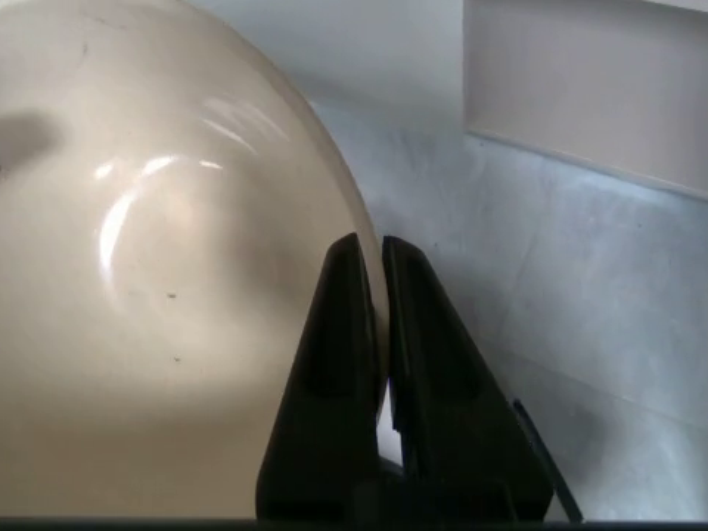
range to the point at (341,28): 38.4 cm.
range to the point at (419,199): 71.1 cm.
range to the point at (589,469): 63.8 cm.
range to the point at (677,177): 53.4 cm.
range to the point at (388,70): 43.8 cm.
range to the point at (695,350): 62.6 cm.
